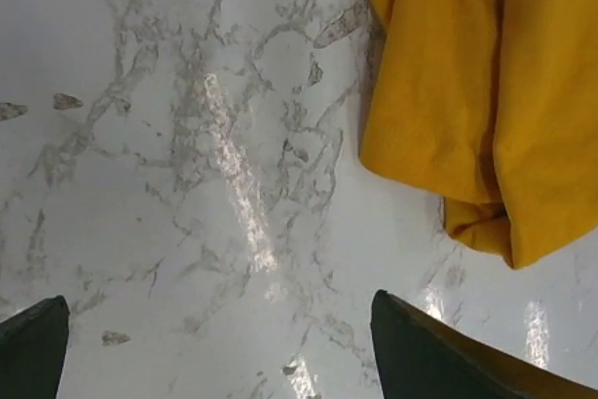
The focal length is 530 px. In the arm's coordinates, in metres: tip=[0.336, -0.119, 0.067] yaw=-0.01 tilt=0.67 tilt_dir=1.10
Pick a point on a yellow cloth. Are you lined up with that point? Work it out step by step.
Yellow cloth: at (508, 111)
Where the gripper would land, going straight down: (167, 248)
Offset right in the picture: about 0.125 m
Offset up in the picture: about 0.050 m
Picture right, in the arm's axes = (cos(yaw), sin(yaw)) = (cos(-0.01), sin(-0.01)) = (1.000, -0.010)
Picture up, in the arm's axes = (-sin(yaw), cos(yaw)) = (0.010, 1.000)
Move = offset right * picture right + offset up * picture up = 0.125 * (1.000, -0.010) + 0.050 * (0.010, 1.000) = (0.126, 0.049) m
New position = tip + move = (0.336, -0.119) + (0.126, 0.049) = (0.462, -0.070) m
Distance to move = sqrt(0.126^2 + 0.049^2) = 0.135 m
Lined up (within 0.02 m)? 0.135 >= 0.02, so no
